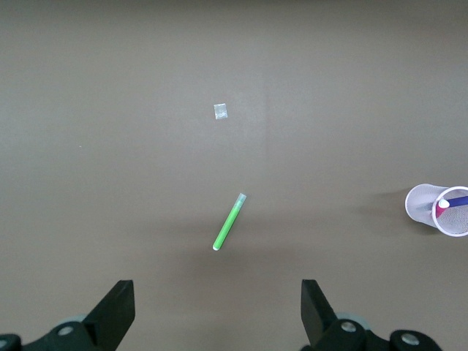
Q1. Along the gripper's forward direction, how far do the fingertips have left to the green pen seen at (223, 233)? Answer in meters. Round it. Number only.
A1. 0.42

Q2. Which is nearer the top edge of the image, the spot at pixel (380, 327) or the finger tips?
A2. the finger tips

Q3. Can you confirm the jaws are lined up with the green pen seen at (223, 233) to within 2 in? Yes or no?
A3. no

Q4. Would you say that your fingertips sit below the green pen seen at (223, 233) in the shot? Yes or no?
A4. yes

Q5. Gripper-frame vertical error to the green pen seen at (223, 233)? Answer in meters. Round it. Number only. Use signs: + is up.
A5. -0.09

